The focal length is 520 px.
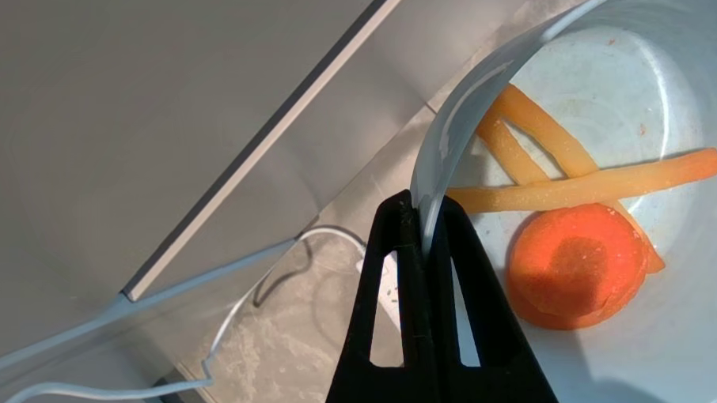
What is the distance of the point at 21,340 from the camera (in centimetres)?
29.6

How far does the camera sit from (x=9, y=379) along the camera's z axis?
0.312 metres

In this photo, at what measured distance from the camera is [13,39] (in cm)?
14.3

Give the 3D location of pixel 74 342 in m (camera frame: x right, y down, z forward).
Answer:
(-0.193, 0.097, 0.349)

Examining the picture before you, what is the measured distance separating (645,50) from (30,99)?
21.0cm

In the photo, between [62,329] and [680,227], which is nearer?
[680,227]

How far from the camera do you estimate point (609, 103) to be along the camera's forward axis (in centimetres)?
19.6

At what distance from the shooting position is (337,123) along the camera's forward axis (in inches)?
16.89

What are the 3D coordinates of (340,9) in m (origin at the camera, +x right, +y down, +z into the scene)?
(-0.009, -0.099, 0.272)

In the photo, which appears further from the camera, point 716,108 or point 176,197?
point 176,197

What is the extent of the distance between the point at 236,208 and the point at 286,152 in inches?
2.35

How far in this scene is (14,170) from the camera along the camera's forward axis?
183mm

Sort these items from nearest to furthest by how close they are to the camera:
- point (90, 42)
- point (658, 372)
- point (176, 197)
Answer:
1. point (90, 42)
2. point (658, 372)
3. point (176, 197)

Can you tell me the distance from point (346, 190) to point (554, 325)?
584 mm

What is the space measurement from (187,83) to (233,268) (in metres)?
0.347

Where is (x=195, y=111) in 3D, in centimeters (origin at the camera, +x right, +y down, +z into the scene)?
(-7.6, -4.2, 24.5)

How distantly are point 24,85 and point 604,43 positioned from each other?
19.3 centimetres

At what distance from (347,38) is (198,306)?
1.210 feet

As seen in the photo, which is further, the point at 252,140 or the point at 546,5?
the point at 546,5

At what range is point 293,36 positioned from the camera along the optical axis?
25.8 cm

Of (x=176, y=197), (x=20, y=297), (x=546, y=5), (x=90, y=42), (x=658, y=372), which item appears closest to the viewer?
(x=90, y=42)

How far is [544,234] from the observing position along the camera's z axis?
0.205 meters

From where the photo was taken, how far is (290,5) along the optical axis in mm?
235
